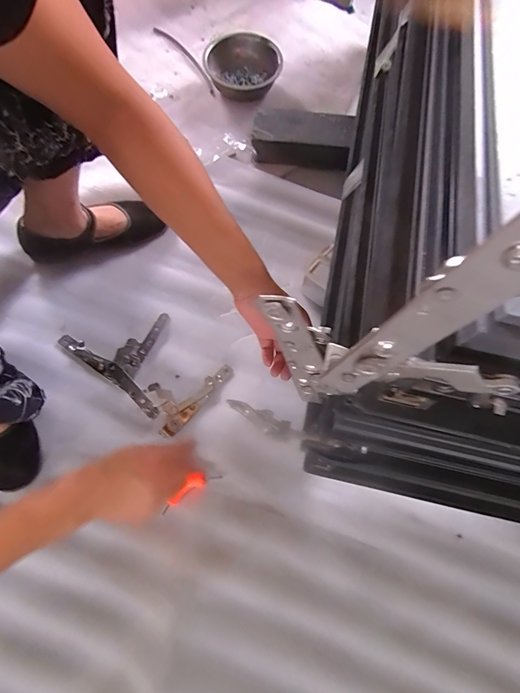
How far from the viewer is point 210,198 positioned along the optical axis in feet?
1.219

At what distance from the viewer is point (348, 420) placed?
35.0 cm

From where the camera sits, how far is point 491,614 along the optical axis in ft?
1.503

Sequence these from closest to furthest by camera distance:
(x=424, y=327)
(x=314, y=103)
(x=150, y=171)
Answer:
1. (x=424, y=327)
2. (x=150, y=171)
3. (x=314, y=103)

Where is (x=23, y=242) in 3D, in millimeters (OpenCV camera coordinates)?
(-410, -181, 598)

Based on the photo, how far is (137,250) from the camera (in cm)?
64.2

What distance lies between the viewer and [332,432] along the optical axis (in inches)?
14.15

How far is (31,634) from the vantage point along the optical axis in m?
0.431

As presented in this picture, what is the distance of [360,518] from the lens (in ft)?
1.628

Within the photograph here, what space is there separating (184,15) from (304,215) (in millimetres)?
800

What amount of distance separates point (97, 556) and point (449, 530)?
48.7cm

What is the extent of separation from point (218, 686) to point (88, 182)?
80.6 cm

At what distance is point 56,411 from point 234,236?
392mm

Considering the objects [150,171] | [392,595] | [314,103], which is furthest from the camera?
[314,103]

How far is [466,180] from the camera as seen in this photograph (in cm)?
18.7

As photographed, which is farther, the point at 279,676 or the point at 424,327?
the point at 279,676

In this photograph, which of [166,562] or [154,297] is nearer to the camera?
[166,562]

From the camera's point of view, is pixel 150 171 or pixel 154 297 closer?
pixel 150 171

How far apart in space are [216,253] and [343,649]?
514mm

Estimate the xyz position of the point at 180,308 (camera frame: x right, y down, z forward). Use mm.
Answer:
(-140, -68, 611)

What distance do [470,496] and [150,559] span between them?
415 millimetres

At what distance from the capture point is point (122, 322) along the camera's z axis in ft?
1.943

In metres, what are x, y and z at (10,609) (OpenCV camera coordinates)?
(-0.317, 0.335, 0.440)
